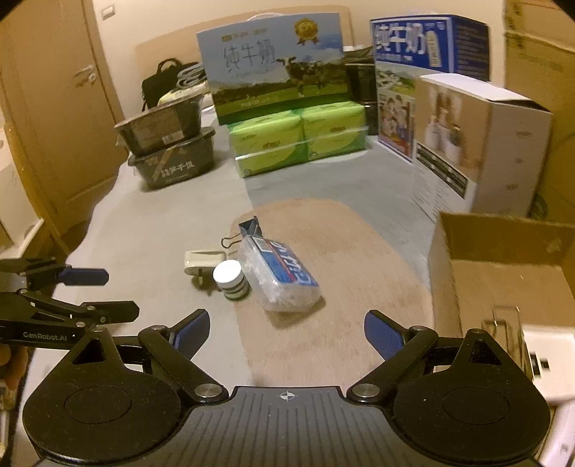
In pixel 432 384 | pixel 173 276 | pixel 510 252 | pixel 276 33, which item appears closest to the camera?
pixel 432 384

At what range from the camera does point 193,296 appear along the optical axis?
0.948ft

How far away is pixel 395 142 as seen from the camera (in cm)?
46.8

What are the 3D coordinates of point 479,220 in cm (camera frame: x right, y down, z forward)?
(19.3, -2.8, 21.8)

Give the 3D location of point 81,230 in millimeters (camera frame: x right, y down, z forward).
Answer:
(-1472, -135, 1513)

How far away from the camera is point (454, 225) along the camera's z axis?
0.231 metres

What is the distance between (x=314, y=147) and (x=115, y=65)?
1.502 meters

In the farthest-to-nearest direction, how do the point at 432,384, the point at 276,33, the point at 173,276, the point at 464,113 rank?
the point at 276,33, the point at 173,276, the point at 464,113, the point at 432,384

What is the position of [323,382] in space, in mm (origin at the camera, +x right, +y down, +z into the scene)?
(29, 108, 198)

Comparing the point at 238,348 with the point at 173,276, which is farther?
the point at 173,276

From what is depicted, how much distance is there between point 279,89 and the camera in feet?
1.465

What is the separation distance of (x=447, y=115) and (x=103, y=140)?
1.821m

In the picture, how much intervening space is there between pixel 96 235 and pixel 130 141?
20.5 centimetres

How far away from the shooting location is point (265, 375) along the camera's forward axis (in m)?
0.211

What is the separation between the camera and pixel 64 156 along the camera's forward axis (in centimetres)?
128.2

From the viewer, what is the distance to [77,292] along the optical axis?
32.4 cm

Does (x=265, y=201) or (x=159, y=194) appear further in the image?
(x=159, y=194)

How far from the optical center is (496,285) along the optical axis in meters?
0.223

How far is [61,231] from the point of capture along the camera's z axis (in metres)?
1.552

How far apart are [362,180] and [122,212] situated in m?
0.477

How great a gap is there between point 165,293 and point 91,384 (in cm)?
27.0

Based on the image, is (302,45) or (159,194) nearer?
(302,45)

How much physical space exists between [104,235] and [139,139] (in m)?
0.205
